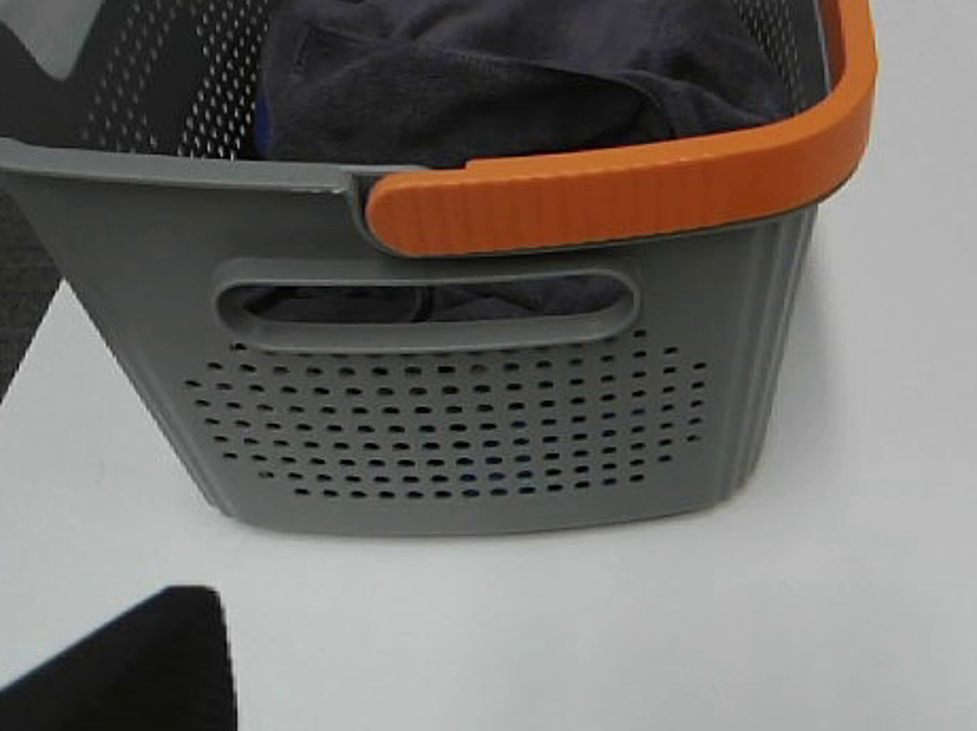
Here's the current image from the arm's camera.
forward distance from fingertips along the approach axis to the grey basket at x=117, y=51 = 12 in
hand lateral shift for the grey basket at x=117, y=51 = 7 in to the left
